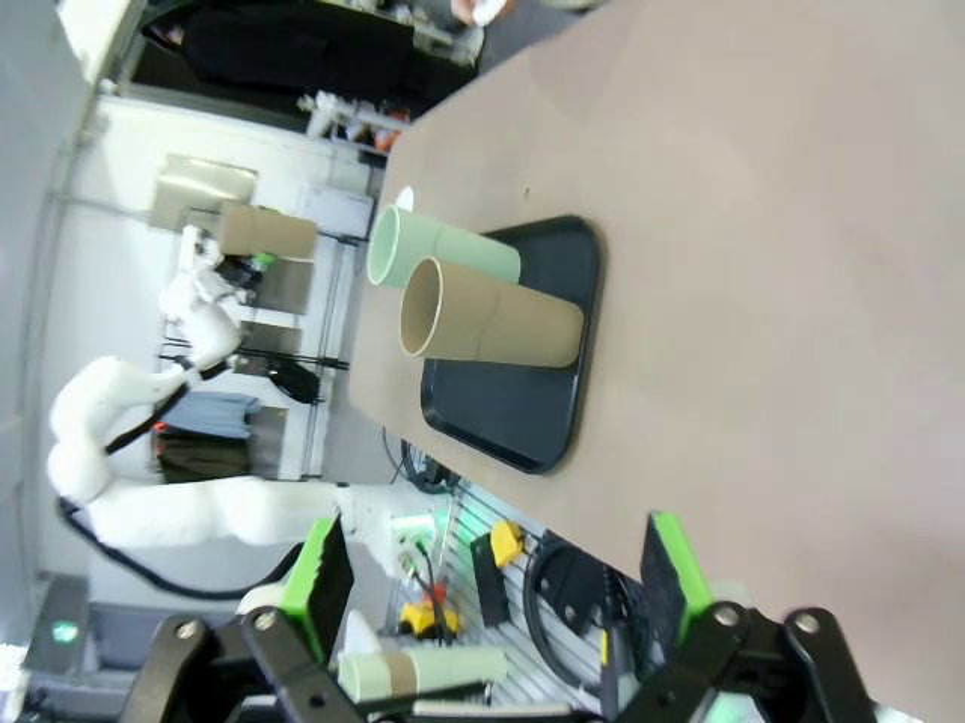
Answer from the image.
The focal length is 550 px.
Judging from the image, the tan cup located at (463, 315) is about 16.6cm long.
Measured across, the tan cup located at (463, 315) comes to 6.9cm.
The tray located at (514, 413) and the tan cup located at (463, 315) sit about 19.4cm from each other.
